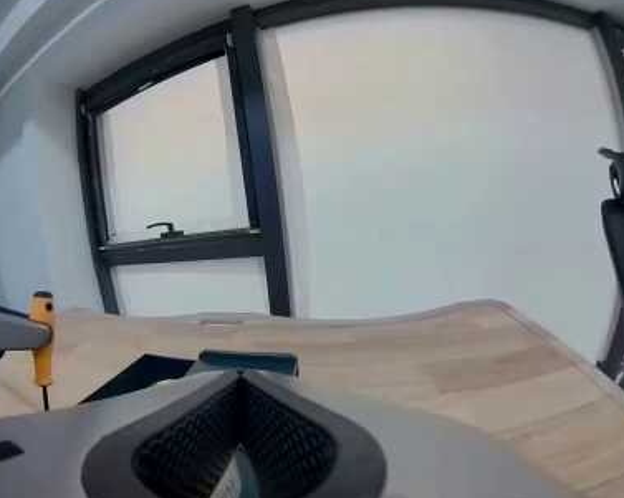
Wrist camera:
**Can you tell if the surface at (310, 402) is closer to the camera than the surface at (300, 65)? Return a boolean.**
True

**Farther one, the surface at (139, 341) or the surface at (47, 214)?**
That would be the surface at (47, 214).

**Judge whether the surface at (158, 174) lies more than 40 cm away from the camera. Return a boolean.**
True

